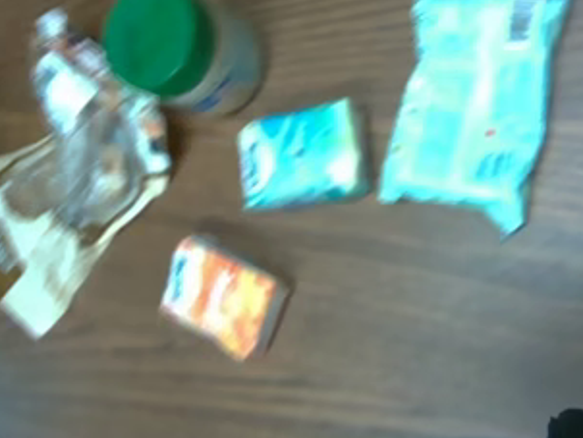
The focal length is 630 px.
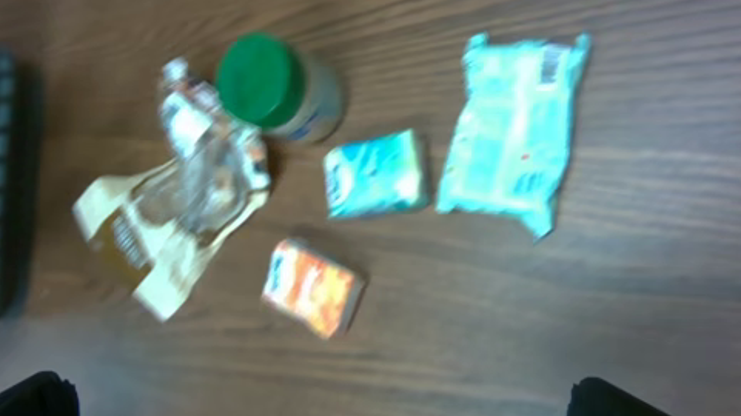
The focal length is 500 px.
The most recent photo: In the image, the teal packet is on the right.
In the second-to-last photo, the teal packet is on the right.
